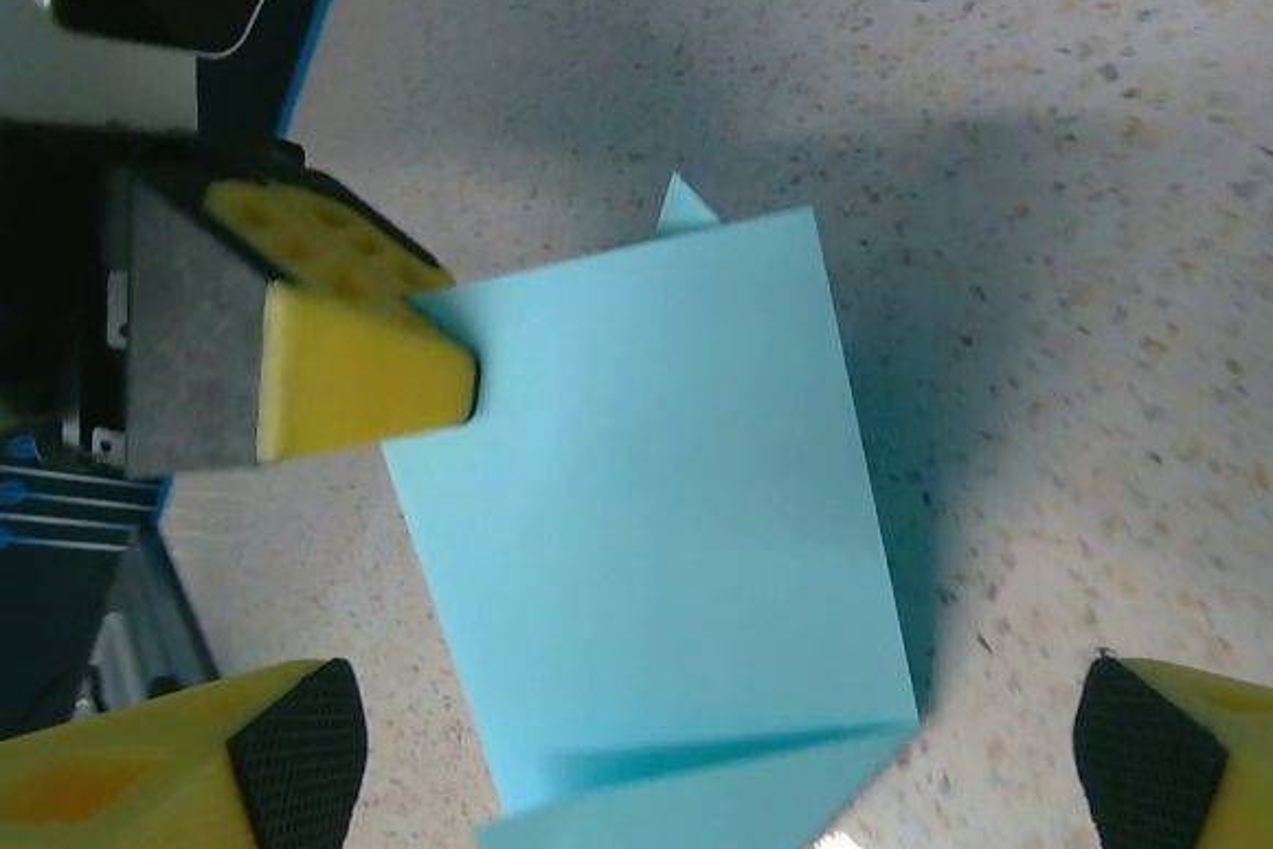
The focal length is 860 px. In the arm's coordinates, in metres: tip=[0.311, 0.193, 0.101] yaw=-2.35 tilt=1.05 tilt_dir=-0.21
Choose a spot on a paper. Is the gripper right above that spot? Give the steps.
Paper: at (661, 531)
Spot straight below the gripper: (1072, 699)
Offset right in the picture: about -0.052 m
Offset up in the picture: about 0.031 m
Picture right, in the arm's axes = (cos(yaw), sin(yaw)) = (cos(-2.35), sin(-2.35)) = (-0.703, -0.711)
Picture up, in the arm's axes = (-sin(yaw), cos(yaw)) = (0.711, -0.703)
Move = offset right * picture right + offset up * picture up = -0.052 * (-0.703, -0.711) + 0.031 * (0.711, -0.703) = (0.059, 0.015) m
New position = tip + move = (0.311, 0.193) + (0.059, 0.015) = (0.370, 0.208) m
Distance to move = sqrt(0.059^2 + 0.015^2) = 0.061 m
Lined up (within 0.02 m)? 0.061 >= 0.02, so no
